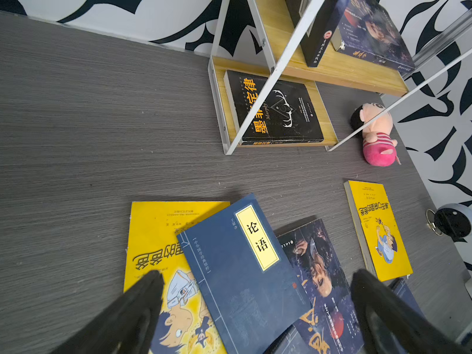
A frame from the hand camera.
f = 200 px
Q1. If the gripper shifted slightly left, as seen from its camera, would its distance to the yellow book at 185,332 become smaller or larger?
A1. smaller

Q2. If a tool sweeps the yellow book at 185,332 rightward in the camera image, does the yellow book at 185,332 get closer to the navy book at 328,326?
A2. yes

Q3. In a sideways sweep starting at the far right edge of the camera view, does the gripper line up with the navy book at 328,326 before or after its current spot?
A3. before

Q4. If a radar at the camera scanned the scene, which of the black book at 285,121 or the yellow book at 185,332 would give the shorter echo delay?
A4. the yellow book

